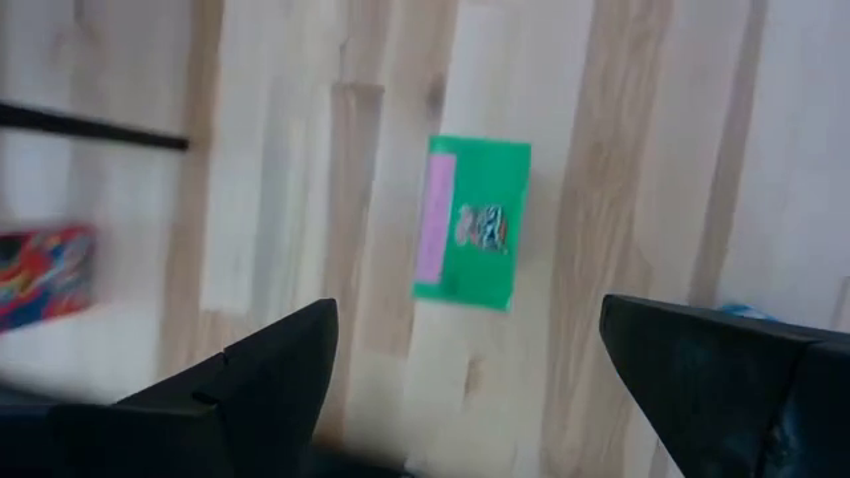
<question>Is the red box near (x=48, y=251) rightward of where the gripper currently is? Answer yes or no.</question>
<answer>No.</answer>
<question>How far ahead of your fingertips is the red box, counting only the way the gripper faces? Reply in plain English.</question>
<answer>20.0 centimeters along the approach axis.</answer>
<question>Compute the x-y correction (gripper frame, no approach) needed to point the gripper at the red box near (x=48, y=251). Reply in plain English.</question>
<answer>You'd move 29.7 centimeters left and 6.0 centimeters down.</answer>
